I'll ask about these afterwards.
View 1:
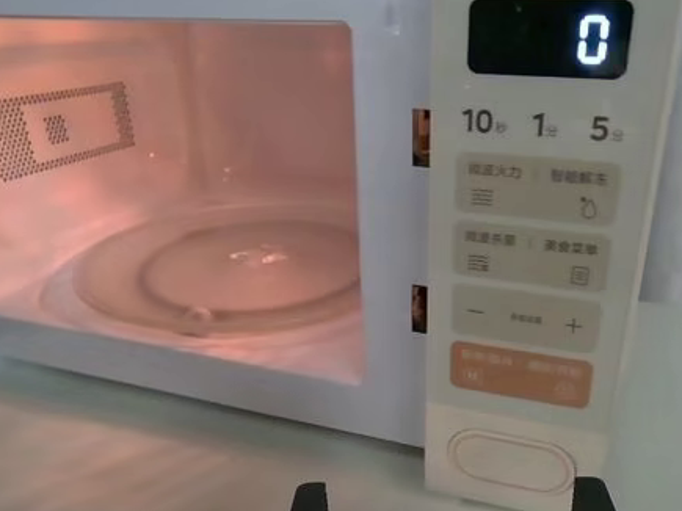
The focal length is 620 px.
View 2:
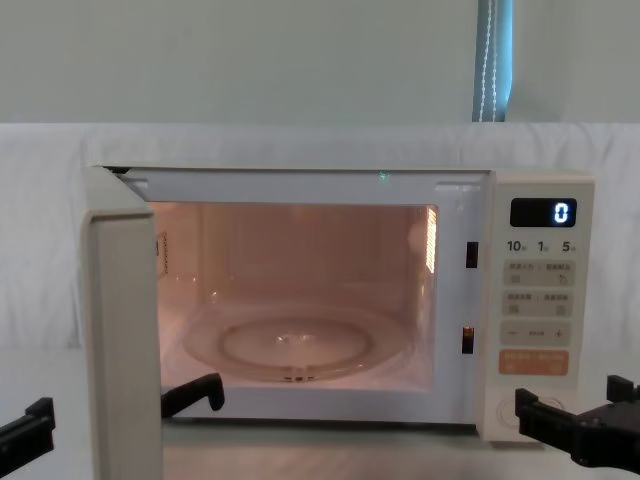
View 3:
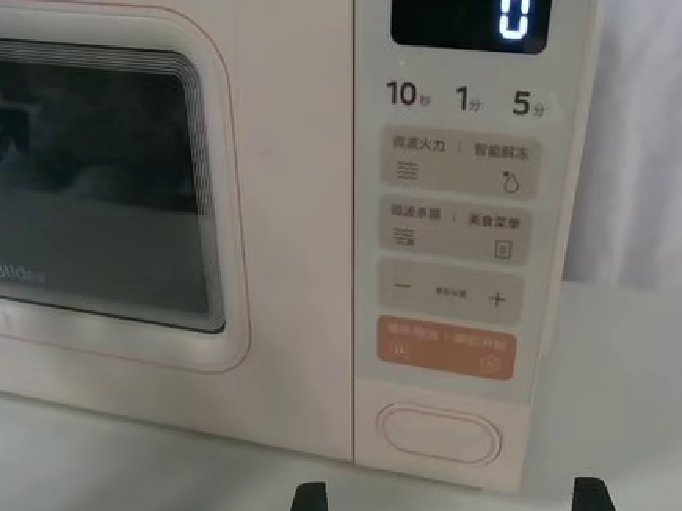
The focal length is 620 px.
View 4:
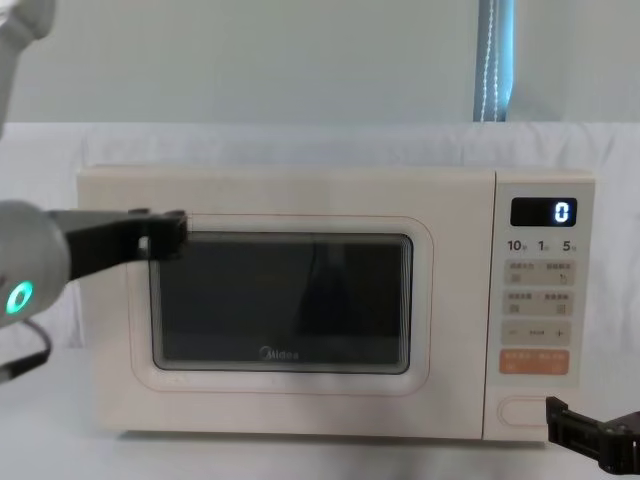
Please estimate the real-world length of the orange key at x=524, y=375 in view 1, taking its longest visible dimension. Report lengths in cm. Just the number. 5.7
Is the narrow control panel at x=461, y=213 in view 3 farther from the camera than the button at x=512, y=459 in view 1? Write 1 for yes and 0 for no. 0
